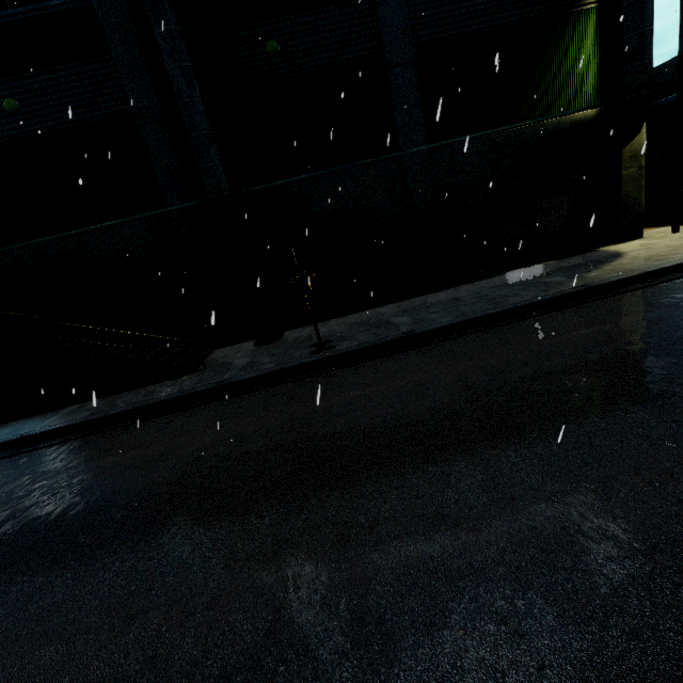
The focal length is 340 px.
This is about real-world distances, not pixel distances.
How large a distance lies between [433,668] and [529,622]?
31.6 inches

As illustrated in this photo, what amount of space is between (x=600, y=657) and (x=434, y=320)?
306 inches

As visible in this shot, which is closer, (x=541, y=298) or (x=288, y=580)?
(x=288, y=580)

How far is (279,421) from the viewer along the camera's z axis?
6.64m

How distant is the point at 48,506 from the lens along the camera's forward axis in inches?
224

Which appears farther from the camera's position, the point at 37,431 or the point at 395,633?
the point at 37,431

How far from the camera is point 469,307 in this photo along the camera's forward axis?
993cm

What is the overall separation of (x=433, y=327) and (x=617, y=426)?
16.3 feet

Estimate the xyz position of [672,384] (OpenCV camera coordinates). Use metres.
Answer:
(4.70, 0.61, 4.85)

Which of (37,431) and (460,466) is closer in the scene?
(460,466)

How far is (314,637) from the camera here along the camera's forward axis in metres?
2.84

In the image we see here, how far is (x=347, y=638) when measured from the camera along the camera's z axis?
109 inches

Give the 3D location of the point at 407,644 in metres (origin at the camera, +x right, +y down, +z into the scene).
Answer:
(0.51, 2.34, 2.64)

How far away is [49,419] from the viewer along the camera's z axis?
9273mm

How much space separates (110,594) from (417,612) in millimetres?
3313

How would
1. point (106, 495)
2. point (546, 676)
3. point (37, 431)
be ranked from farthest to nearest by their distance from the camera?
1. point (37, 431)
2. point (106, 495)
3. point (546, 676)

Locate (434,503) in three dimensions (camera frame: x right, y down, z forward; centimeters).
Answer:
(106, 183, 386)

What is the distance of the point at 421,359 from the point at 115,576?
6.36 metres

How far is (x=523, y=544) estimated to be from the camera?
3162 millimetres

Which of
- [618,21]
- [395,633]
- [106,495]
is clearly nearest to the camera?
[395,633]

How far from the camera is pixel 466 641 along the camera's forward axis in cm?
256

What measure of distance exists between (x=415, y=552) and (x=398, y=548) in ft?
0.58

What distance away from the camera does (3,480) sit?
7.01 metres
